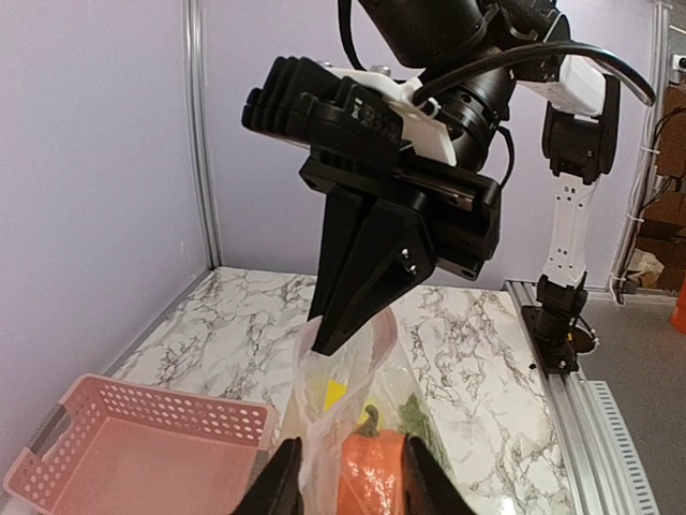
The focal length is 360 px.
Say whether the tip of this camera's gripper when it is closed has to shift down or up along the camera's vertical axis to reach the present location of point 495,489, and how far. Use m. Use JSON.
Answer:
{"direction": "down", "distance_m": 0.214}

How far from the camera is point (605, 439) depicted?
38.7 cm

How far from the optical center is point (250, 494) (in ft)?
0.209

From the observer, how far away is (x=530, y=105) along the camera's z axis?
24.59 inches

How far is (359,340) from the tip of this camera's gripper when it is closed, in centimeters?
9.4

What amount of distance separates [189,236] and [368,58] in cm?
56.1

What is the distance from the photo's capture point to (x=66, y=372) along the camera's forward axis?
1.454 feet

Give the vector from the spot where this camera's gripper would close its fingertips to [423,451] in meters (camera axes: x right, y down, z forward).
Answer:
(0.017, -0.007, -0.013)

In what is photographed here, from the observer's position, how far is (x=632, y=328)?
0.608 m

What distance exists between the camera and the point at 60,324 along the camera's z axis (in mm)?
437

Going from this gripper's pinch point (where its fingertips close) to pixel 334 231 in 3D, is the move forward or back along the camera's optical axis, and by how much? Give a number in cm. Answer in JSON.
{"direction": "forward", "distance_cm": 7.6}

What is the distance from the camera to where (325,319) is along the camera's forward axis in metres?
0.169

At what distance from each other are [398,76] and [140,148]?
1.719 ft

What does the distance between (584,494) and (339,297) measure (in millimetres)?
428

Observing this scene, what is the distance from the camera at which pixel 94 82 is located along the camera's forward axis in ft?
1.467

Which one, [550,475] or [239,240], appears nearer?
[550,475]

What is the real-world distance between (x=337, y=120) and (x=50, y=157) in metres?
0.547

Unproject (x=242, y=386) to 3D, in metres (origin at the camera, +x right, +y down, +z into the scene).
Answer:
(-0.163, 0.185, 0.515)

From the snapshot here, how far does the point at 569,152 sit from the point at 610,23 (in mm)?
448

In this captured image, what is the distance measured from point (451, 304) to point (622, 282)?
0.462 meters

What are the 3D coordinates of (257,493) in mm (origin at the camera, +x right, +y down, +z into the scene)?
(-19, 48, 64)

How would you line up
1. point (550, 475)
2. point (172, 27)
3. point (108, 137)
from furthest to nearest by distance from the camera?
point (172, 27), point (108, 137), point (550, 475)

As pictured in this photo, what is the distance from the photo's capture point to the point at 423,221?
0.157 meters

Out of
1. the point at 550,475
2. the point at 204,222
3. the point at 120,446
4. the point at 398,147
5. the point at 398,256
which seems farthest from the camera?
the point at 204,222

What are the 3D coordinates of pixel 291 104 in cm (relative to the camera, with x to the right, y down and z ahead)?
(-1.6, -4.3, 9.1)

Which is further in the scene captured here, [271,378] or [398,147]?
[271,378]

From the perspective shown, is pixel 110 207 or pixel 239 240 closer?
pixel 110 207
